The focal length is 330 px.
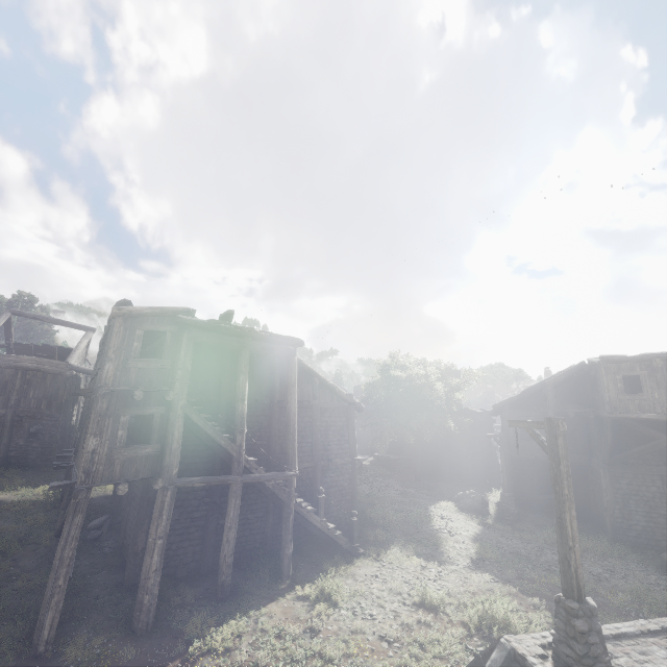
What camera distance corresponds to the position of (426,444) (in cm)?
3453

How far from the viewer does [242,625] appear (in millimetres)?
9805

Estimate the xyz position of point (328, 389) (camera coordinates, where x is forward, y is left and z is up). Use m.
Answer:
(18.12, 0.25, -3.03)

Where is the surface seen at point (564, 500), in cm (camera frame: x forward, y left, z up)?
(706, -489, -354)

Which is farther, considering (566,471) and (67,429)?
(67,429)

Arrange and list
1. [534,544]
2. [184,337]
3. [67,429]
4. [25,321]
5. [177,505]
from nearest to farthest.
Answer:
[184,337] < [177,505] < [534,544] < [67,429] < [25,321]

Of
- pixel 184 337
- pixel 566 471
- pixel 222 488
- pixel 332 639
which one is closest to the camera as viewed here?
pixel 566 471

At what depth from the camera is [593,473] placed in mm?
20078

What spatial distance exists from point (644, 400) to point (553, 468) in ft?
46.4

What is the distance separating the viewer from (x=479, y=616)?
1051 cm

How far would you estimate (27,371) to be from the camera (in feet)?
64.2

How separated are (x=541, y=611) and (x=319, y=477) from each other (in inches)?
377

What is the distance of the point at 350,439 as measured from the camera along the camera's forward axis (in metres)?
18.2

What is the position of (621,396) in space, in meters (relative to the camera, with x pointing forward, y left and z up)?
(17.03, -14.72, -3.22)

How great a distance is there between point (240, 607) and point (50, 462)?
16251 mm

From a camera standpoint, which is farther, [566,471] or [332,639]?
[332,639]

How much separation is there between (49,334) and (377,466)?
79765 millimetres

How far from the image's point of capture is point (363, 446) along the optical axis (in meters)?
49.2

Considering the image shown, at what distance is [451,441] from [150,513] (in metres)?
31.3

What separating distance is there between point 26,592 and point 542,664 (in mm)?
14560

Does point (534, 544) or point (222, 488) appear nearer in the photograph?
point (222, 488)

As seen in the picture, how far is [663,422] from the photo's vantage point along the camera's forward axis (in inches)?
695

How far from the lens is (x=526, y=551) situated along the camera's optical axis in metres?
16.1
